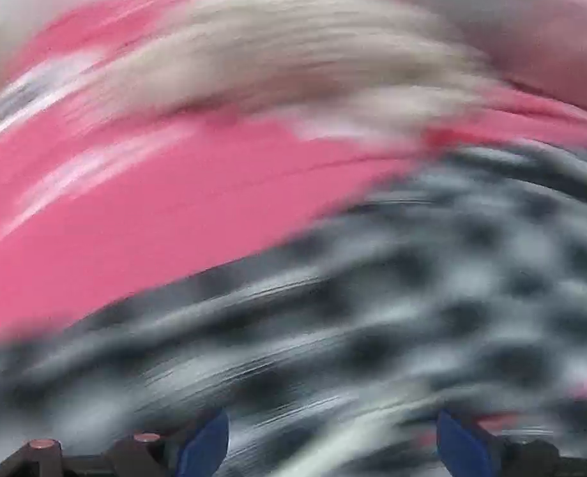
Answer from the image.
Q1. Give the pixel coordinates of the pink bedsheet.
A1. 124,225

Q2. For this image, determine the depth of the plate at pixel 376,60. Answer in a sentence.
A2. I can't spot any plate.

